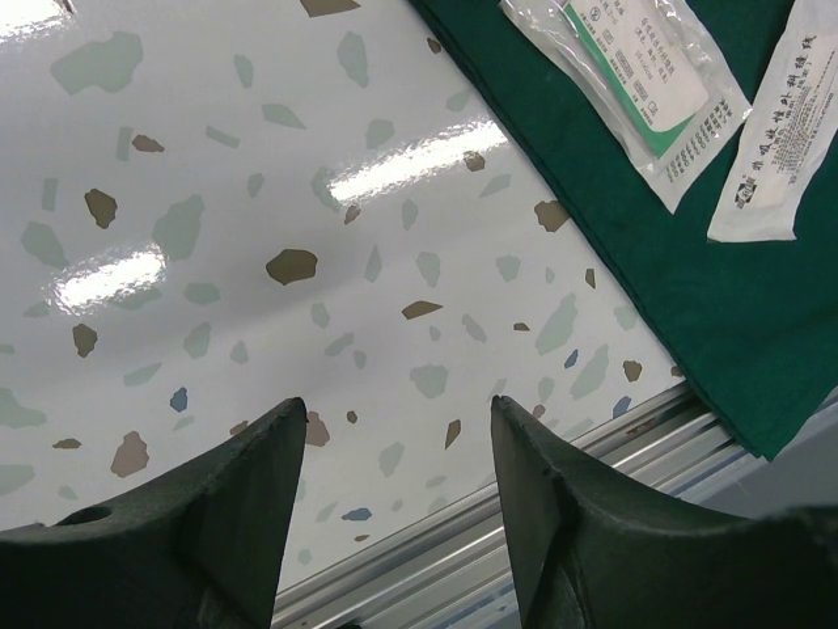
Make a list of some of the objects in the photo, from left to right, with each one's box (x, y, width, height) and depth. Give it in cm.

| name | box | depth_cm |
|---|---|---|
| dark green cloth | [410, 0, 428, 457] | 31.4 |
| clear plastic packet | [501, 0, 251, 212] | 20.6 |
| white paper packet | [707, 0, 131, 242] | 24.7 |

